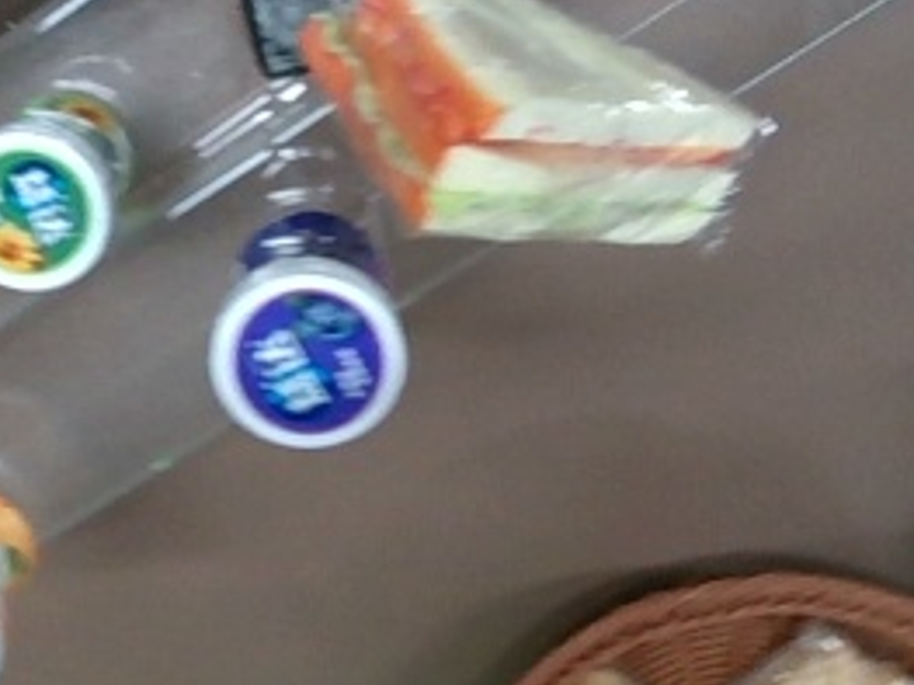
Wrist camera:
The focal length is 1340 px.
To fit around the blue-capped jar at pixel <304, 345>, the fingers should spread 5.5 cm.
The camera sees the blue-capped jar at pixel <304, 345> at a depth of 38.7 cm.
